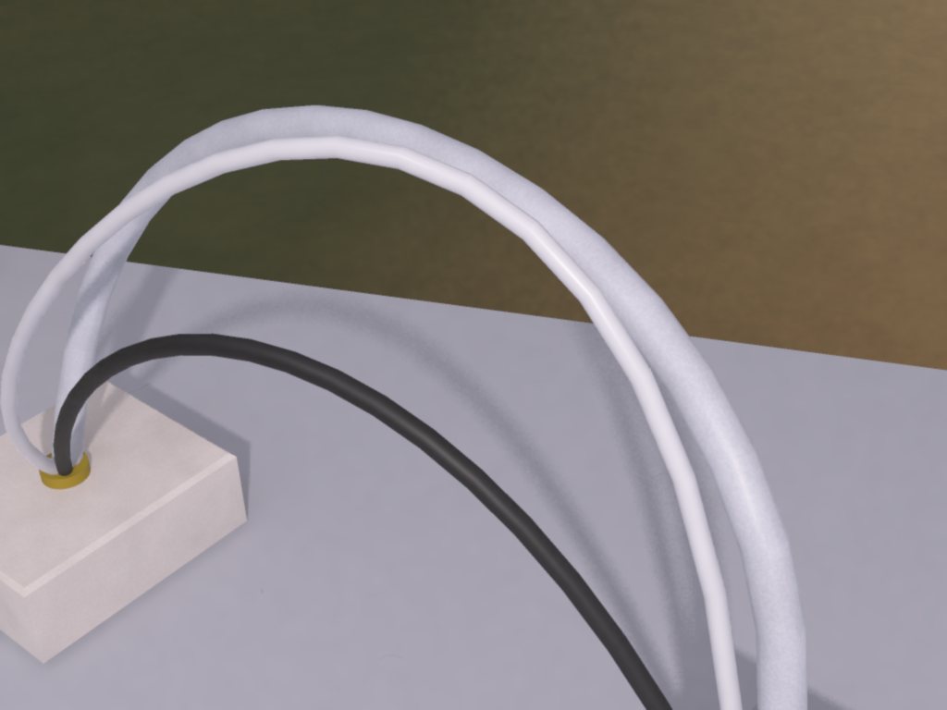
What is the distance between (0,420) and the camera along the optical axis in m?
0.67

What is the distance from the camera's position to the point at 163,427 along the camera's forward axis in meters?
0.60

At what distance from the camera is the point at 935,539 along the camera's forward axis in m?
0.58

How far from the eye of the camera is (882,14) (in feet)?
9.91

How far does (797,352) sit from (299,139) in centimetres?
38.1

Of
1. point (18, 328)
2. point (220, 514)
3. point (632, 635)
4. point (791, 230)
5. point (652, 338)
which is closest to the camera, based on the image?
point (652, 338)

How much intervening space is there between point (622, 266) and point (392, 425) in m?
0.07

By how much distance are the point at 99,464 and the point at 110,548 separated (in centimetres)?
4.5

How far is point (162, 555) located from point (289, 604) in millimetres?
54

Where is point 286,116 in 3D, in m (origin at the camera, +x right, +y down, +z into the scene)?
(-0.057, -0.073, 0.451)

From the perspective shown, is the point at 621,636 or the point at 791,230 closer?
the point at 621,636

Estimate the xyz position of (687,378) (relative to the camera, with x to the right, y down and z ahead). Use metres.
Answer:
(0.050, 0.006, 0.347)

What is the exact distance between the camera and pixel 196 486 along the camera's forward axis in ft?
1.87

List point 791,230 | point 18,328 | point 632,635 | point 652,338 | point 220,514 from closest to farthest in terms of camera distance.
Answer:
point 652,338, point 18,328, point 632,635, point 220,514, point 791,230

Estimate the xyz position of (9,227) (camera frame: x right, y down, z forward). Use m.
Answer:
(-0.765, -0.210, 2.428)

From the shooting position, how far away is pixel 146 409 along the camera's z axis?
60.7cm

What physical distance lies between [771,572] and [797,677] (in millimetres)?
28

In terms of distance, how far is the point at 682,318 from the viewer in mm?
2140

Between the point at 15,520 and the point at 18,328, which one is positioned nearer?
the point at 18,328

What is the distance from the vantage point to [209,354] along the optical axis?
1.254 ft

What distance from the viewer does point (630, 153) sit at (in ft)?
8.40

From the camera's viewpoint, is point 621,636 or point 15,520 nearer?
point 621,636

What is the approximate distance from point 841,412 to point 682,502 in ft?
1.04
